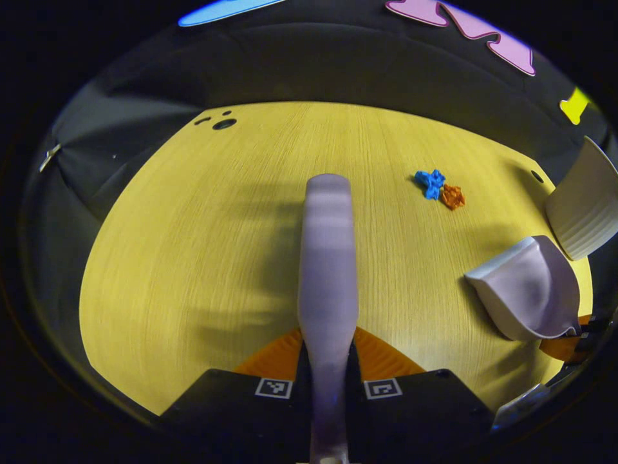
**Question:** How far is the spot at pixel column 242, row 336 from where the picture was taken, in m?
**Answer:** 0.149 m.

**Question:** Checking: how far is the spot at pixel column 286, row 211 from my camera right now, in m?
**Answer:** 0.219 m.

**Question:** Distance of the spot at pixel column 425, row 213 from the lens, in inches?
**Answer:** 8.4 in.

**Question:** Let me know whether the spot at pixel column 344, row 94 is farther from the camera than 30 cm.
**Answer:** Yes.

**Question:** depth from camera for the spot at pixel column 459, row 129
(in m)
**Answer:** 0.363 m.

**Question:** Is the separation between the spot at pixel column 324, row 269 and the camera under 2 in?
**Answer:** No.

